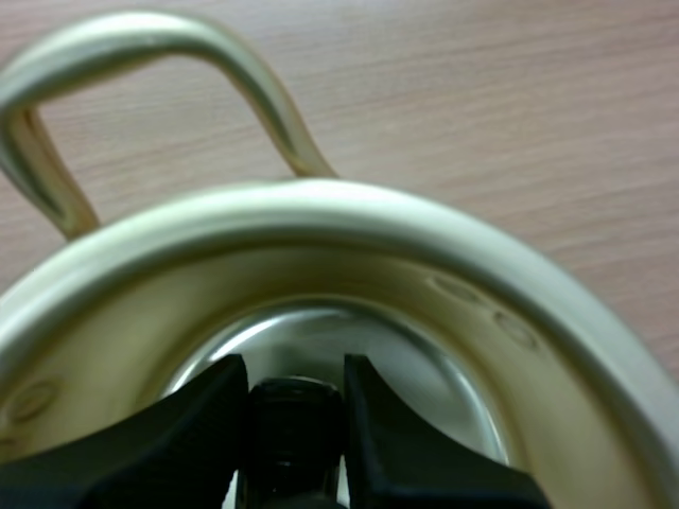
Please determine how far apart the surface at (568, 234) and the surface at (324, 309) are. [mm] Tell me briefly. Answer: Looks like 91 mm.
How far into the scene is the surface at (516, 55), counting from the camera (mm)? Tell me briefly. Answer: 154 mm or so.
Distance of the surface at (341, 89) from the lens (mm)? Tell me briefly. Answer: Looks like 157 mm.
How far off is the surface at (450, 91) from whoever took this picture (mm)? Tell me briefly. Answer: Approximately 153 mm.
Guess how far the surface at (324, 309) is from the lens. [mm] Tell me briefly. Answer: It's roughly 145 mm from the lens.
Say how far the surface at (516, 55) is from the surface at (578, 250). [mm] Tell me briefly. Answer: Somewhere around 77 mm.
Determine whether the surface at (578, 250) is located at a distance greater than 290 mm from the camera. Answer: No
